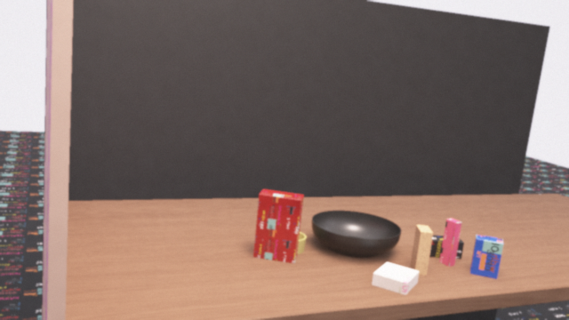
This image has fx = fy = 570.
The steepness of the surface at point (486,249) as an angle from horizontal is 90°.
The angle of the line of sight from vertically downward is 78°.
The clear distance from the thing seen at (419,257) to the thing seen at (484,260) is 8.7 cm.
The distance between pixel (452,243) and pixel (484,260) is 6.2 cm.
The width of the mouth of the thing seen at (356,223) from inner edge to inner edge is 16.8 cm.
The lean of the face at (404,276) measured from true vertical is 90°.
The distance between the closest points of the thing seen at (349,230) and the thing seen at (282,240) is 4.6 cm.
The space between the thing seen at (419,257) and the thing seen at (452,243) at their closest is 5.5 cm.
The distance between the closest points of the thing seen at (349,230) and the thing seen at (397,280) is 3.9 cm.
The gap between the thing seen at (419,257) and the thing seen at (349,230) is 3.2 cm.
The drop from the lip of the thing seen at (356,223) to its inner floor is 4.5 cm.
